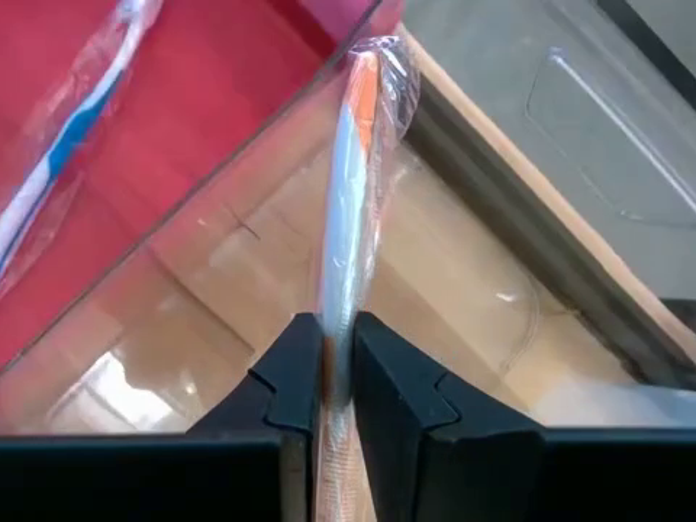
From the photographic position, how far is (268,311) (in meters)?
0.22

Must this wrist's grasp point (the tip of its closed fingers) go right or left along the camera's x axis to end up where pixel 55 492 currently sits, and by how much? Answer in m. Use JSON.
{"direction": "left", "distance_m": 0.021}

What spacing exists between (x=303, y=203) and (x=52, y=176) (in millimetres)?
111

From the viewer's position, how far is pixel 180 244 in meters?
0.21

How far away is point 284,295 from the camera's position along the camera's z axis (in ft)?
0.72

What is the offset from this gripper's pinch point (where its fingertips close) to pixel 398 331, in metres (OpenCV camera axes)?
(0.024, 0.016, 0.123)

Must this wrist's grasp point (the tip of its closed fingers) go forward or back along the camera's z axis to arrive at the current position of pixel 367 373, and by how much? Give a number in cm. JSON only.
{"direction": "back", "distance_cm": 2.3}

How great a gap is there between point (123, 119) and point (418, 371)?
0.19m

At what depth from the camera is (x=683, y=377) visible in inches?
9.96

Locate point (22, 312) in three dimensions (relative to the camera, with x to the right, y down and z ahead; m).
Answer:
(-0.140, 0.022, 0.190)

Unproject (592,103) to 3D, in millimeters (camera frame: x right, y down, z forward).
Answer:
(76, -49, 155)

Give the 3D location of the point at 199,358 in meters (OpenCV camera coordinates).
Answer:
(-0.067, 0.044, 0.208)

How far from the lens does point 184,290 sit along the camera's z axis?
0.21 metres

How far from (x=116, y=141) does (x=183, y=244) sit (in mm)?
56

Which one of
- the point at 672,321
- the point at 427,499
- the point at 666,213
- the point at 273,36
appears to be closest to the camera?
the point at 427,499

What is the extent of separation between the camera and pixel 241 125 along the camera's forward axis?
0.716 ft

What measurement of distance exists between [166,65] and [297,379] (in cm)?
19.2

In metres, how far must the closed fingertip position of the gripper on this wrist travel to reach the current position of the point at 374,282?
0.12

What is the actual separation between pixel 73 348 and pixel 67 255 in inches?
1.60

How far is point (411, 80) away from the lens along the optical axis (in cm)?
10.7

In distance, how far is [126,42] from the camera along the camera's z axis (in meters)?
0.19

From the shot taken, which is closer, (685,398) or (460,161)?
(460,161)

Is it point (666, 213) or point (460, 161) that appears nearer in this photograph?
point (666, 213)

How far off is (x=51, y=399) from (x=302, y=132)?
0.537 ft

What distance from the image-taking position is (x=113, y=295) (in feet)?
0.66

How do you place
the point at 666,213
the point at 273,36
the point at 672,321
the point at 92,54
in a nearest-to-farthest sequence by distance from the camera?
the point at 666,213 → the point at 92,54 → the point at 273,36 → the point at 672,321

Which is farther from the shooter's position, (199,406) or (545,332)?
(545,332)
